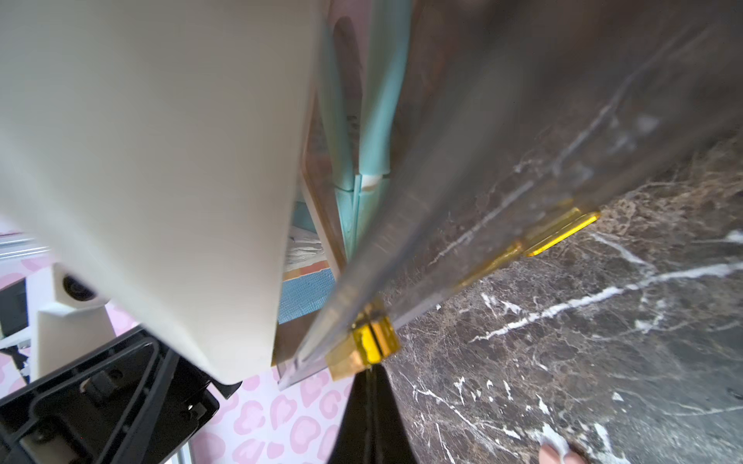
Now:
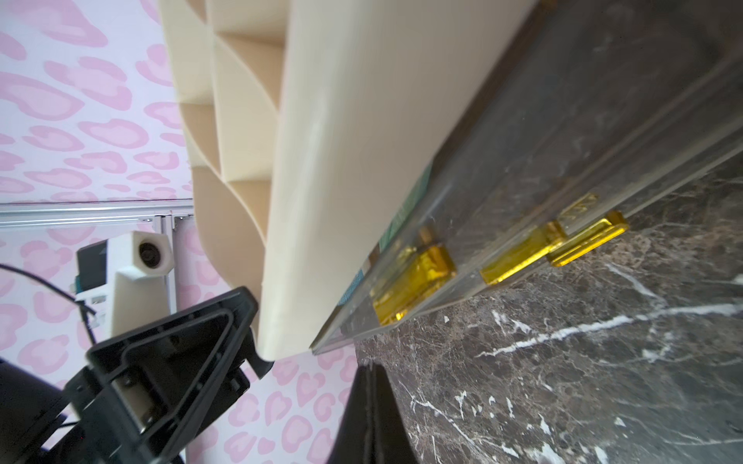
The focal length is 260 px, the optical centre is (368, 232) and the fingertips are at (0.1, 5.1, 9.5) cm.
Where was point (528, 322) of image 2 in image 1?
[518, 302]
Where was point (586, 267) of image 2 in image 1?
[571, 239]
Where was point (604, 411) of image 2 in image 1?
[601, 386]
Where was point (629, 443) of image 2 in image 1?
[628, 418]
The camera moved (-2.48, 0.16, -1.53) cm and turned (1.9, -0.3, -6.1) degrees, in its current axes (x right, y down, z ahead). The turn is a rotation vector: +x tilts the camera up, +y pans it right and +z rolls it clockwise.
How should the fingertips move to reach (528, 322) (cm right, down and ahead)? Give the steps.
Same point in image 1: (518, 302)
Lens distortion: small
Corrected for the turn = (518, 302) rotated by (-1.9, 0.3, 6.1) degrees = (513, 327)
Parallax in x = 513 - 528 = -15 px
Pixels from centre = 513 - 368 = 145 px
Depth = (focal length * move right - pixels from centre * move ahead) / parallax = (260 * (-2.48) - 145 * (-1.53)) / (-15) = (-644.8 - (-221.85)) / (-15) = -422.95 / (-15) = 28.2 cm
Right of the camera ≈ 17.3 cm
Down from the camera ≈ 9.0 cm
From the fingertips = (right, down, depth) - fingertips = (17.3, 9.0, 28.2) - (0.1, 5.1, 9.5) = (17.2, 3.9, 18.7) cm
Between the fingers? no
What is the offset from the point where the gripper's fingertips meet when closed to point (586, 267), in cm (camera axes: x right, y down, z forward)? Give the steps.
Same point in image 1: (571, 239)
Lens distortion: small
Corrected for the turn = (571, 239) rotated by (-1.9, 0.3, 6.1) degrees = (571, 269)
Parallax in x = 571 - 586 = -15 px
Pixels from centre = 571 - 368 = 203 px
Depth = (focal length * move right - pixels from centre * move ahead) / parallax = (260 * (-2.48) - 203 * (-1.53)) / (-15) = (-644.8 - (-310.59)) / (-15) = -334.21 / (-15) = 22.3 cm
Right of the camera ≈ 18.7 cm
Down from the camera ≈ 2.8 cm
From the fingertips = (right, down, depth) - fingertips = (18.7, 2.8, 22.3) - (0.1, 5.1, 9.5) = (18.6, -2.3, 12.8) cm
Between the fingers? no
